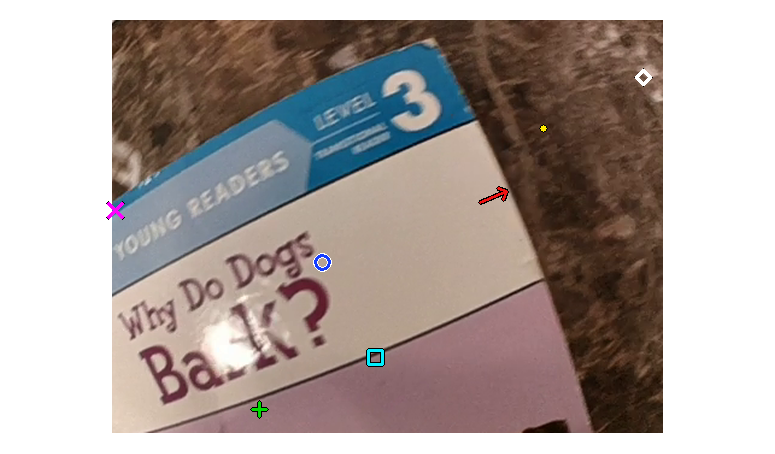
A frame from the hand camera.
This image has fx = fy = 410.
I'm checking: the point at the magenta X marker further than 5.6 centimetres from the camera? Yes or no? yes
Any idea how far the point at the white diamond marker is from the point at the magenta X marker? about 15.6 centimetres
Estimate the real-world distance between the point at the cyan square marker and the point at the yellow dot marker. about 7.1 centimetres
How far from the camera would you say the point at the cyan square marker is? about 9.7 centimetres
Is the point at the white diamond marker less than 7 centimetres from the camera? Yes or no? no
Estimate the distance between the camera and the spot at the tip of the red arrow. about 9.9 centimetres
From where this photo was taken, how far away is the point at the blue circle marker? about 9.8 centimetres
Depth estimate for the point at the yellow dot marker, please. about 9.9 centimetres
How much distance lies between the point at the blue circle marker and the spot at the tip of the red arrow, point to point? about 4.8 centimetres
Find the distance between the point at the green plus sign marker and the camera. about 9.8 centimetres
